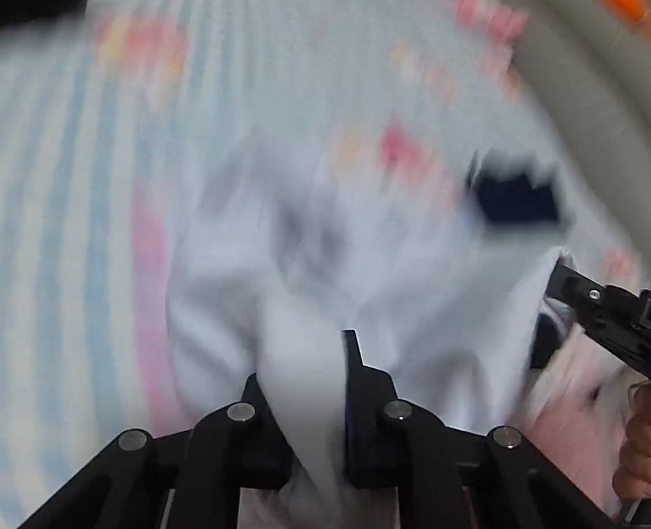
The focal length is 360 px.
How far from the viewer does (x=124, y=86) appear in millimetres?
233

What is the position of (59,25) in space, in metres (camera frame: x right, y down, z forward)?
(-0.261, -0.233, 0.214)

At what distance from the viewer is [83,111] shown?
0.659ft

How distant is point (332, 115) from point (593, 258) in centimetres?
52.1

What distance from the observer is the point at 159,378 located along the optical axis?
17.0 centimetres

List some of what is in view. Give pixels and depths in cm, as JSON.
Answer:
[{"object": "bedsheet", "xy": [34, 213], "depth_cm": 15.8}]

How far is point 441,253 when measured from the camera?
37.1 cm

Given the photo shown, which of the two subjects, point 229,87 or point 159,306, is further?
point 229,87

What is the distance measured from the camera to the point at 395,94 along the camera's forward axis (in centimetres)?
51.2

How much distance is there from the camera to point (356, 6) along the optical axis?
62.0 cm

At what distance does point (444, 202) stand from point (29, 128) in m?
0.442

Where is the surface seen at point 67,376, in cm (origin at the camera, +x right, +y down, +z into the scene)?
(-12.9, 5.8, 13.8)

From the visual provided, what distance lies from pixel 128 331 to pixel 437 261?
292 mm

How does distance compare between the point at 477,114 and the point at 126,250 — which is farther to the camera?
the point at 477,114

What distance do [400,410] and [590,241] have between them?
0.669 meters

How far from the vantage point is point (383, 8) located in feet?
2.166

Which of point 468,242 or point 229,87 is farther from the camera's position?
point 468,242

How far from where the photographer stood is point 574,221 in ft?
1.836
